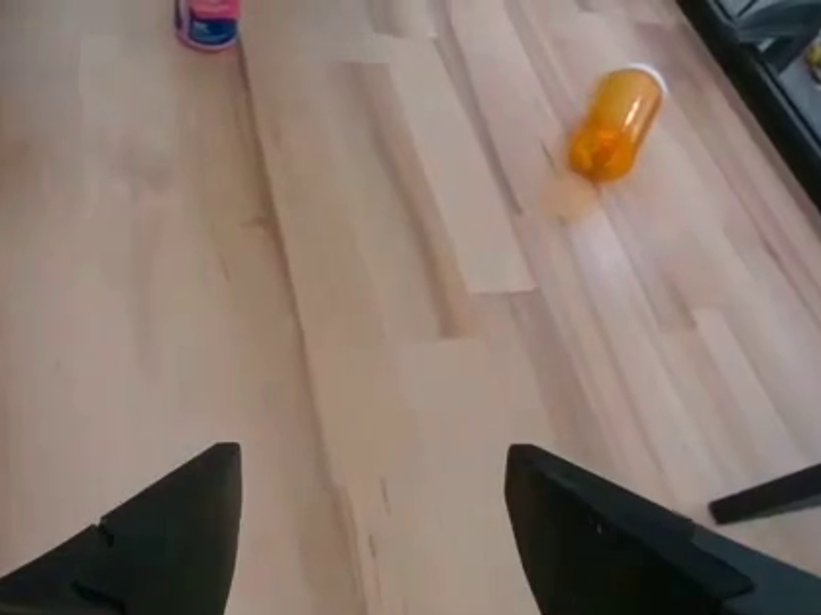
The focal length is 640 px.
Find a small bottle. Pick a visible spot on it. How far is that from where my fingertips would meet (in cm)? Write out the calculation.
Where the fingertips would meet: pixel (383, 465), depth ~ 10.9 cm
Small bottle: pixel (607, 140), depth ~ 38.4 cm
Forward = object depth - fingertip depth = 38.4 - 10.9 = 27.5 cm
Right of the fingertips ~ 16.3 cm
Down from the fingertips ~ -15.0 cm
Straight-line distance = sqrt(forward**2 + right**2 + down**2) = sqrt(27.5**2 + 16.3**2 + (-15.0)**2) = 35.3 cm
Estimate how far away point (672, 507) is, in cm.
30.1
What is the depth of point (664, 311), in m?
0.36
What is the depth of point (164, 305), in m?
0.29
